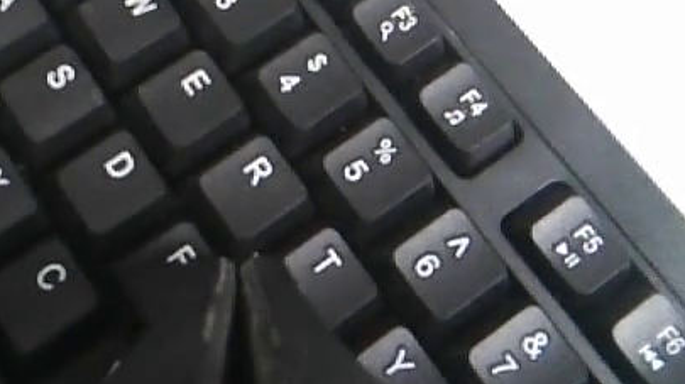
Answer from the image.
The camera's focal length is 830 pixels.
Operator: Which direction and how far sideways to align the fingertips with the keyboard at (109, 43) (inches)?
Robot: I'd say 0.8 in to the left.
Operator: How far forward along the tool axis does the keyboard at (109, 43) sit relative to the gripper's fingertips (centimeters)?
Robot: Roughly 4.1 cm.
